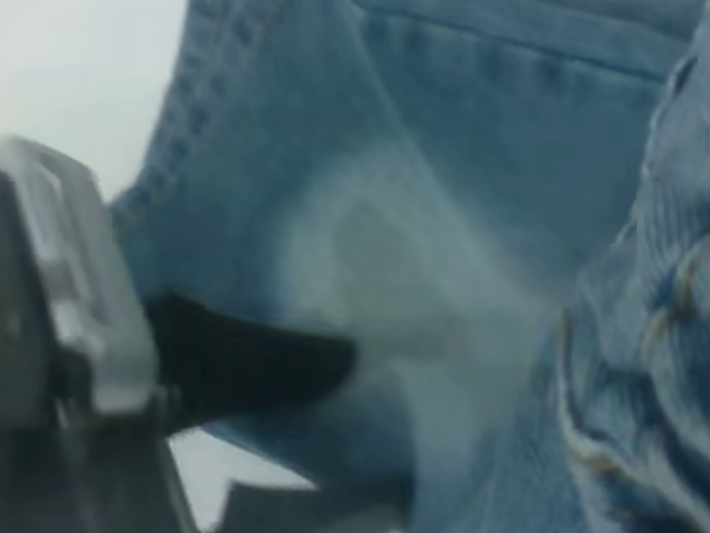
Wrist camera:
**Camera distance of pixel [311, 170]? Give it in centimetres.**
45.1 cm

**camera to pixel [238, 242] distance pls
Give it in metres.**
0.456 m

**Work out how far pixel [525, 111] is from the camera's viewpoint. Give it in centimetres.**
40.7 cm

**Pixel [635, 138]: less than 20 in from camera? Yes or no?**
Yes

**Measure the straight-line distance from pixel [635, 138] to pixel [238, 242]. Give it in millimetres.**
159 mm

